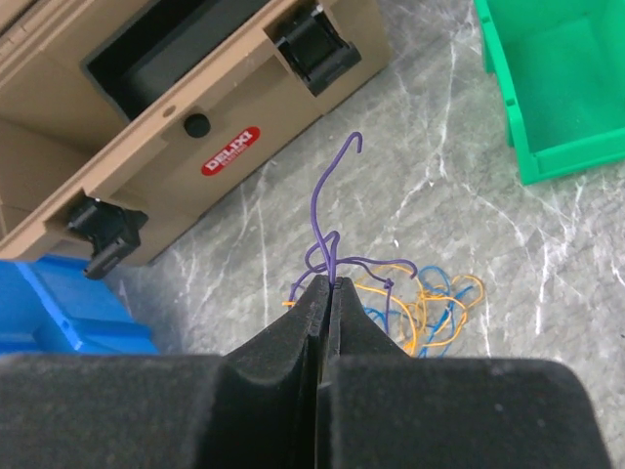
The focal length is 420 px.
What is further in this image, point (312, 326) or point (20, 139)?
point (20, 139)

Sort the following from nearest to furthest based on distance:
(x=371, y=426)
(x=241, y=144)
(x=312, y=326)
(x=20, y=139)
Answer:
(x=371, y=426)
(x=312, y=326)
(x=241, y=144)
(x=20, y=139)

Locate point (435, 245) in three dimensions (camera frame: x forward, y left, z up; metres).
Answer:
(0.417, -0.123, -0.011)

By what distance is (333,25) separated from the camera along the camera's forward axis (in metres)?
0.364

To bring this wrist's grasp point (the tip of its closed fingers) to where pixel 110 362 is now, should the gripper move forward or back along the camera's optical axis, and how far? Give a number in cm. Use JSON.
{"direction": "back", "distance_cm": 11.4}

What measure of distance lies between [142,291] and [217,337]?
0.134m

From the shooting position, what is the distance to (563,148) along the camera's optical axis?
344 millimetres

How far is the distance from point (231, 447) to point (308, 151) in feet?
1.581

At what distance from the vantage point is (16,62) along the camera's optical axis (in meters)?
0.493

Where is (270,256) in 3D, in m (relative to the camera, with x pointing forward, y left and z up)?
(0.494, 0.048, -0.025)

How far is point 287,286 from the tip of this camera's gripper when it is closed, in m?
0.329

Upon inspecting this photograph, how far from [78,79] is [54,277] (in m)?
0.238

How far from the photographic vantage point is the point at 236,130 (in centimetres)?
44.4

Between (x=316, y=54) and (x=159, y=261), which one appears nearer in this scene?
(x=316, y=54)

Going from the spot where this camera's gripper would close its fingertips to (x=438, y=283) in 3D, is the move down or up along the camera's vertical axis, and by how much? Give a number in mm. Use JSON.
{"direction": "down", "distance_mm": 30}

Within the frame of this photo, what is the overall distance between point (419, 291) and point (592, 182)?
0.625 ft

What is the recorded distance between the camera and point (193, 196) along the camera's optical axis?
499 millimetres

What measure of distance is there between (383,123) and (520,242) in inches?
7.83

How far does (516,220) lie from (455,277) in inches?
3.12

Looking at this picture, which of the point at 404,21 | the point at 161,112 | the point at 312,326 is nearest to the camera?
the point at 312,326

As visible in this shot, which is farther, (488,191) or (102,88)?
(102,88)

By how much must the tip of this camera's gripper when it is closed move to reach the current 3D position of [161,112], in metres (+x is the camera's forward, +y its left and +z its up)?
(0.219, 0.134, 0.121)

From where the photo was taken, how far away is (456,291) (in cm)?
39.7

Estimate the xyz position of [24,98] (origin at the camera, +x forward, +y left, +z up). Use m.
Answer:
(0.523, 0.337, 0.160)

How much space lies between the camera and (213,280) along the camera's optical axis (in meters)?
0.517

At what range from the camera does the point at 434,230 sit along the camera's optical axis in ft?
1.381

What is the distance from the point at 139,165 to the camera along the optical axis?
38.6 cm
